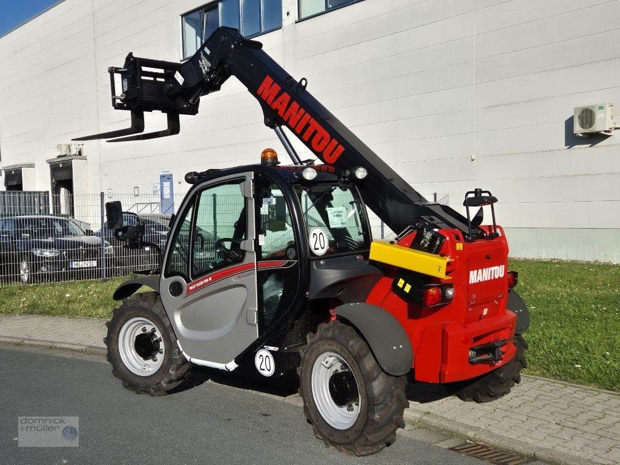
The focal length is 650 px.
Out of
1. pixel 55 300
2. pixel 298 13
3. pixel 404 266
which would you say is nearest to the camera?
pixel 404 266

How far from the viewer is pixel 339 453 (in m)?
4.65

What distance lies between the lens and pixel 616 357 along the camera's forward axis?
21.9 feet

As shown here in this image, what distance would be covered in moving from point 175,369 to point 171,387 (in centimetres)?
21

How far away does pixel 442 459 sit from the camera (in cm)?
453

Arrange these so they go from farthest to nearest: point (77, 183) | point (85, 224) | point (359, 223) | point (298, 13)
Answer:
1. point (77, 183)
2. point (298, 13)
3. point (85, 224)
4. point (359, 223)

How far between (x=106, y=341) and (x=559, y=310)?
622 centimetres

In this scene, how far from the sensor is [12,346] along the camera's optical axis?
8.92 meters

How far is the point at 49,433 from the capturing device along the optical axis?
5.15m

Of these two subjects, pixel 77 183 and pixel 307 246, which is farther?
pixel 77 183

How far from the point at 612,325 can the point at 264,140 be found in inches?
645

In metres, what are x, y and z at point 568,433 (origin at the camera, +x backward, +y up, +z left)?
(-4.79, -1.49, -1.92)

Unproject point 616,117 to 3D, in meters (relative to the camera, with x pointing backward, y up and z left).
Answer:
(-14.84, 2.63, -7.02)

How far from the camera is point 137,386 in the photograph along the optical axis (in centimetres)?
611

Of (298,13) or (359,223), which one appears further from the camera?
(298,13)

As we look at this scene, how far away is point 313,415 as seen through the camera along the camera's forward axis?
474 centimetres

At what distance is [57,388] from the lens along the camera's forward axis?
6.50 meters

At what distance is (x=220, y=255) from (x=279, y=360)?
40.6 inches

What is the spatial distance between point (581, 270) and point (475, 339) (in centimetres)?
1033

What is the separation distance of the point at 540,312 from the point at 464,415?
4.34 m

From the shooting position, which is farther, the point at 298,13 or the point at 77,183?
the point at 77,183

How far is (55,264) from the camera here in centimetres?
1422

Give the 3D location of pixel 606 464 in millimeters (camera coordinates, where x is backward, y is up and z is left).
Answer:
(-4258, -1529, -1955)
